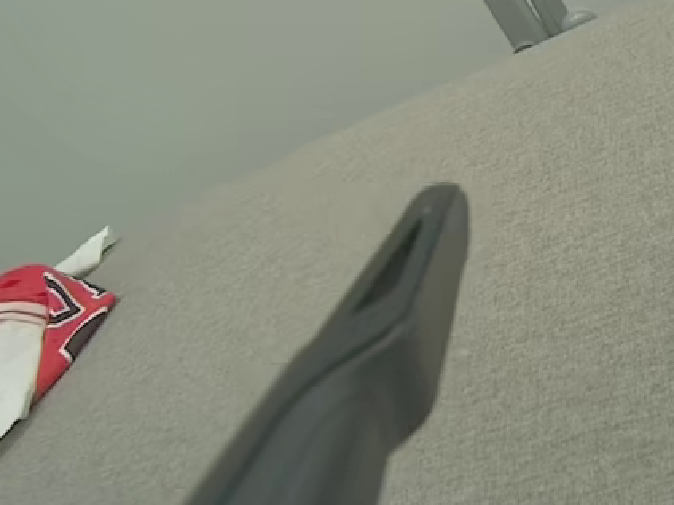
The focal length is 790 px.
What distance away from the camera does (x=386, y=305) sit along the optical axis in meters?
0.089

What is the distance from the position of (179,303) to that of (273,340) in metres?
0.110

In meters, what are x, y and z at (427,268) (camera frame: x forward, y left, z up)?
(0.092, -0.010, -0.002)

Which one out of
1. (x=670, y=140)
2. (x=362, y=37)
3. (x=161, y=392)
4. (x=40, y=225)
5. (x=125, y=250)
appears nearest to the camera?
(x=670, y=140)

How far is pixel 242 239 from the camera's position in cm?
49.7

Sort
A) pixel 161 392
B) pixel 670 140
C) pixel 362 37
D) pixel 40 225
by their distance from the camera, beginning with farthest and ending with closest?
pixel 40 225, pixel 362 37, pixel 161 392, pixel 670 140

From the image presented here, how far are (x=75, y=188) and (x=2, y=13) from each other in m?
0.240

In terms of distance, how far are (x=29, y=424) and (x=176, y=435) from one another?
13.6cm

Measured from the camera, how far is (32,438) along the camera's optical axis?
47.3cm

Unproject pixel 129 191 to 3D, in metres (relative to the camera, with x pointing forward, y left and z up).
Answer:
(1.097, 0.245, 0.079)

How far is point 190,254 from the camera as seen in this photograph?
53.4cm

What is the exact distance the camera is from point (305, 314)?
38.5 centimetres

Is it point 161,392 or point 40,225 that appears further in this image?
point 40,225

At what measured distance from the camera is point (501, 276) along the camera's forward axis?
1.020ft

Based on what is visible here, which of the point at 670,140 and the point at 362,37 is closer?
the point at 670,140

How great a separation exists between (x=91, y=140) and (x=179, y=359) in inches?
26.74

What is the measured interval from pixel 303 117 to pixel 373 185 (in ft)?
1.711

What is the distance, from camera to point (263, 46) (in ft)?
2.933

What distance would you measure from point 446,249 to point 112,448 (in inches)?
13.53

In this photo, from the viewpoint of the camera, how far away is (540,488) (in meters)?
0.238

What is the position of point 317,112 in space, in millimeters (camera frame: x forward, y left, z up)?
(935, 22, 159)

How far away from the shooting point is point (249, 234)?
0.495m

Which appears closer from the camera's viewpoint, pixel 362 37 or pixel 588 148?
pixel 588 148
